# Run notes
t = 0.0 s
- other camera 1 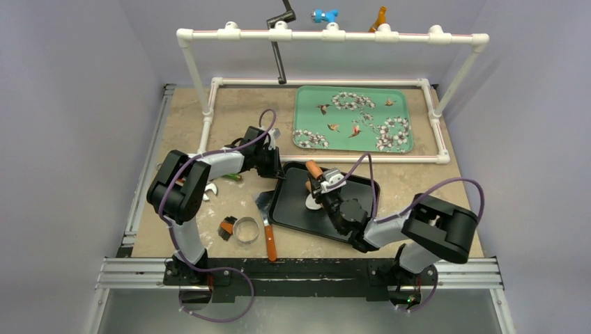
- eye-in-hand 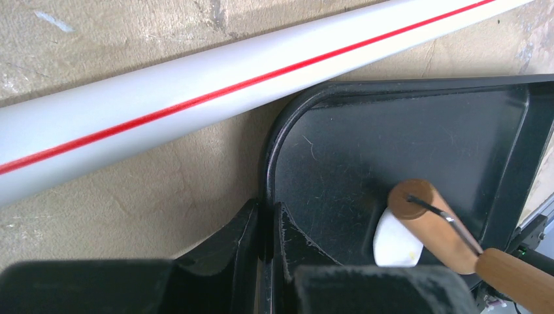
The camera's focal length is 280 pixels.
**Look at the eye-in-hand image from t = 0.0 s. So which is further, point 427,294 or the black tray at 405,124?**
black tray at 405,124

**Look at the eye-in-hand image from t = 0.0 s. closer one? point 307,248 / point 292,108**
point 307,248

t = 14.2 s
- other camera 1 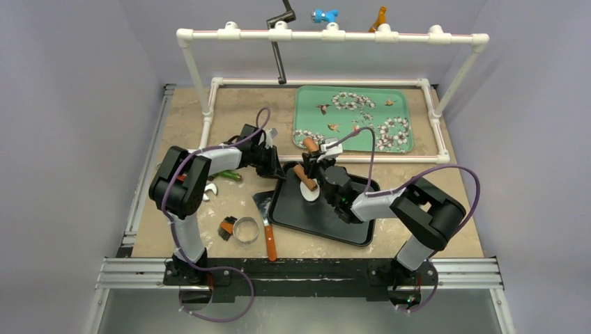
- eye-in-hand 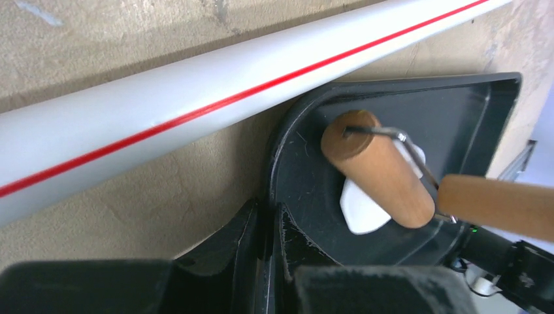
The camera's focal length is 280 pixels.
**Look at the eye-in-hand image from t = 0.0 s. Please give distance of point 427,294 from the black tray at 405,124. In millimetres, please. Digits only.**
179

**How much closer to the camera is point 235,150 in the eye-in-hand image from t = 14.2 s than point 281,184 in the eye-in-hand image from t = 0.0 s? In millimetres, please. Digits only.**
23

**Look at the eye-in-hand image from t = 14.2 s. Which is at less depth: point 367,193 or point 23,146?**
point 23,146

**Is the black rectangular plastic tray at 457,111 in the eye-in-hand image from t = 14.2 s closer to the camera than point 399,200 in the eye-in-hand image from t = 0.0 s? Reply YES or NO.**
NO.

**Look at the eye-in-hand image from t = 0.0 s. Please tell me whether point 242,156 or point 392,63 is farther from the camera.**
point 392,63

